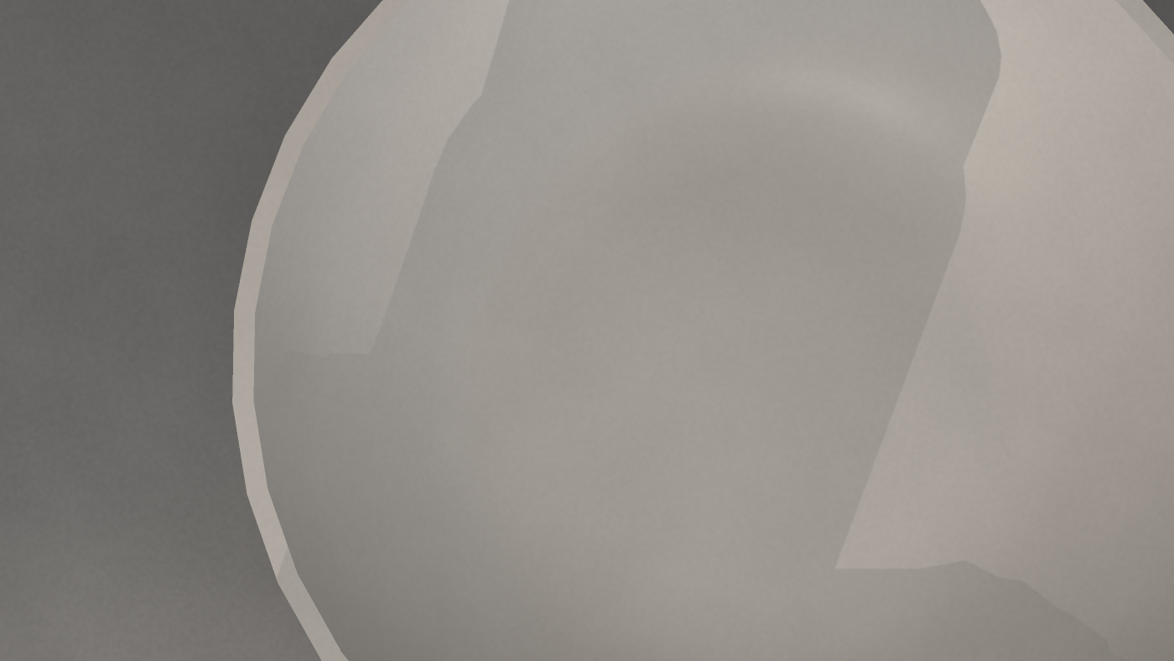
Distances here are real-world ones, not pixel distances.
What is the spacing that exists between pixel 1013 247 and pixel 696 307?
4.9 cm

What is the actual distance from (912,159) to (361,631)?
11.1 centimetres

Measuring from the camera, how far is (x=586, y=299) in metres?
0.422

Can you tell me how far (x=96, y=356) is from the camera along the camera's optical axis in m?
0.425

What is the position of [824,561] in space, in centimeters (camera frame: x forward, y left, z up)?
(41.5, -3.5, -3.4)

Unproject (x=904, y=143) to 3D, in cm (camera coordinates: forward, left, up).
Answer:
(42.5, -4.8, 2.9)

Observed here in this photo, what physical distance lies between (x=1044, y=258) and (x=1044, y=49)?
0.032m

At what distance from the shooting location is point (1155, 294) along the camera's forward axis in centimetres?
41.1

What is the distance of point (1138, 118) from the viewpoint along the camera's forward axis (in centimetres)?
40.9

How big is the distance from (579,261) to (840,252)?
40mm

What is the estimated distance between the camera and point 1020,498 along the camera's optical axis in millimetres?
416

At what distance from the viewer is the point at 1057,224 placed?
419 mm

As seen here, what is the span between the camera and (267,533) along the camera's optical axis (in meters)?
0.391

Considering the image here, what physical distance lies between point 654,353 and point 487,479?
0.103 ft

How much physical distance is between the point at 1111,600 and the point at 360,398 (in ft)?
0.371

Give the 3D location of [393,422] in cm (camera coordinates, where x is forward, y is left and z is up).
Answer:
(41.2, 2.9, -1.4)

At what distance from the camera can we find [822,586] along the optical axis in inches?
16.33

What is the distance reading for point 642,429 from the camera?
41.9 cm
